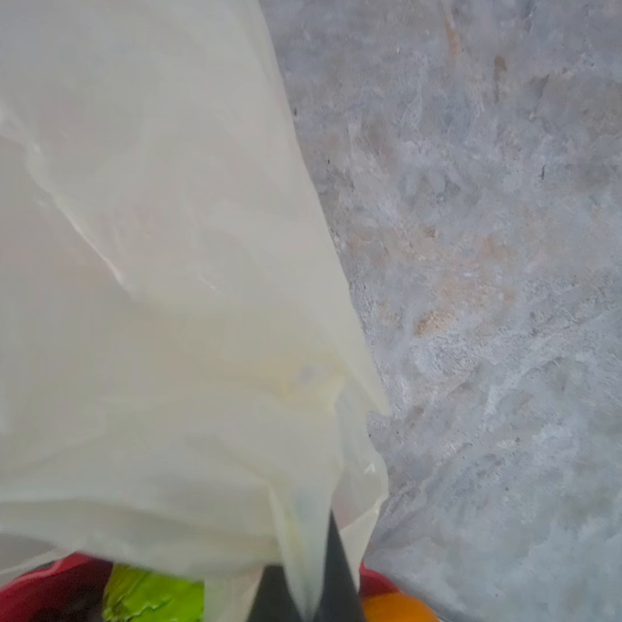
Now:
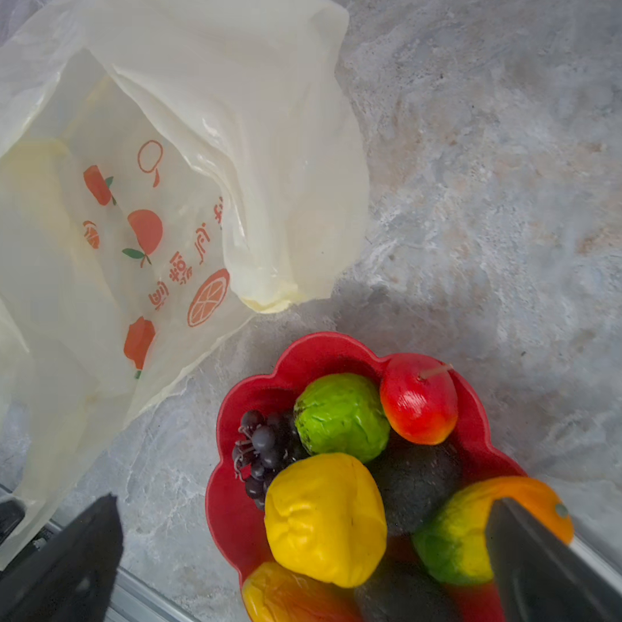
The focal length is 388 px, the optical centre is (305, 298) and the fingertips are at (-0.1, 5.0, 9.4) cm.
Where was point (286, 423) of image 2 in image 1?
[74, 618]
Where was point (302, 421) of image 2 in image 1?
out of view
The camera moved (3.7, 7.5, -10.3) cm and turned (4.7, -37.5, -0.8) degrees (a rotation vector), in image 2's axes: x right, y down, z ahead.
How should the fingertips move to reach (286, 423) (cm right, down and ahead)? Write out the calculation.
Match in image 1: (74, 618)
Lens distortion: small
Without the rotation = (74, 618) rotated by (-4.7, 37.5, 0.8) degrees = (342, 621)
Parallax in y = 621 - 423 = 198 px
Pixels from centre = 621 - 298 = 323 px
Depth = (focal length * move down - pixels from centre * move ahead) / parallax = (388 * 7.5 - 323 * (-10.3)) / 198 = (2910 - (-3326.9)) / 198 = 6236.9 / 198 = 31.5 cm
Right of the camera ~ -1.5 cm
Down from the camera ~ 9.5 cm
From the fingertips = (right, down, depth) - fingertips = (-1.5, 9.5, 31.5) - (-0.1, 5.0, 9.4) = (-1.4, 4.5, 22.1) cm
Between the fingers? no
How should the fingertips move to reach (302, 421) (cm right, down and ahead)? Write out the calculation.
Match in image 1: out of view, so can't triangulate
Depth ~ 28.0 cm
Right of the camera ~ -0.2 cm
Down from the camera ~ 8.3 cm
From the fingertips = (right, down, depth) - fingertips = (-0.2, 8.3, 28.0) - (-0.1, 5.0, 9.4) = (-0.1, 3.3, 18.6) cm
Between the fingers? no
